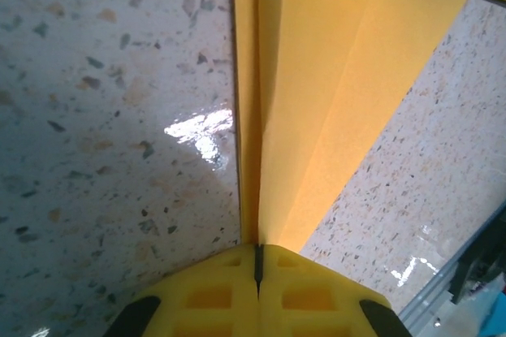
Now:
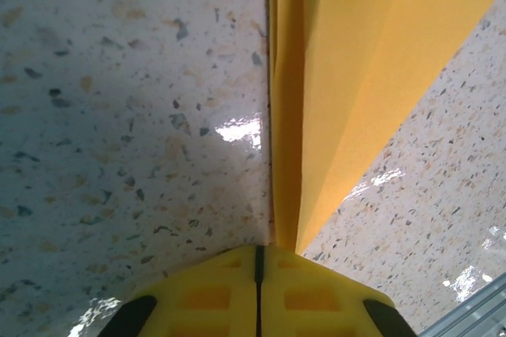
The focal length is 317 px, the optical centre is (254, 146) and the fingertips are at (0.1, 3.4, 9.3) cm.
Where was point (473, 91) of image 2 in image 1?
[402, 142]
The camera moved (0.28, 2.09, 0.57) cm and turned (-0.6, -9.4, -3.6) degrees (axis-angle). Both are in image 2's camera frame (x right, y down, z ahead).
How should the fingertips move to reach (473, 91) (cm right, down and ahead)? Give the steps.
Same point in image 1: (402, 142)
Lens distortion: small
Corrected for the turn = (402, 142) rotated by (0.6, 9.4, 3.6) degrees = (471, 150)
Disparity in y = 150 - 91 = 59 px
Pixels from centre = 150 - 146 = 4 px
Depth = (focal length * move down - pixels from centre * move ahead) / disparity = (317 * 2.09 - 4 * 0.57) / 59 = (662.53 - 2.28) / 59 = 660.25 / 59 = 11.2 cm
Right of the camera = (x - centre x) * depth / focal length = (473 - 254) * 11.2 / 317 = 7.7 cm
Down from the camera = (y - centre y) * depth / focal length = (91 - 146) * 11.2 / 317 = -1.9 cm
Offset = (right, down, depth) - fingertips = (7.7, -1.9, 11.2) - (0.1, 3.4, 9.3) = (7.6, -5.3, 1.9) cm
Between the fingers? no
